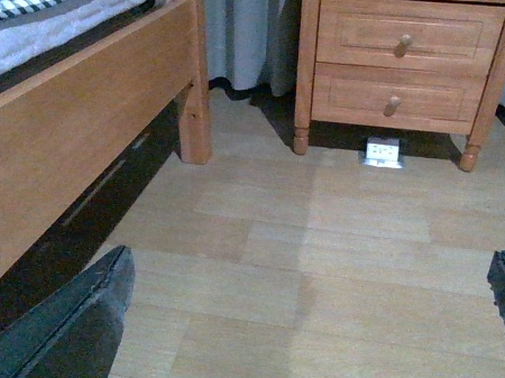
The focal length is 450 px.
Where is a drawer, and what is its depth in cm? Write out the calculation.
Pixel: (448, 38)
Edge pixels: (319, 29), (496, 42)
Size in the image = √((496 − 319)² + (42 − 29)²) = 177 px
True size ≈ 36.5 cm
Depth = focal length × true size ÷ size in the image = 450 × 36.5 ÷ 177 = 92.8 cm
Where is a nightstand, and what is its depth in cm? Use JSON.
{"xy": [411, 29], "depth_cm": 93.1}
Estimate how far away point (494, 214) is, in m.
0.963
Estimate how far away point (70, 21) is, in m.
0.538
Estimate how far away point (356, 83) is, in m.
1.006
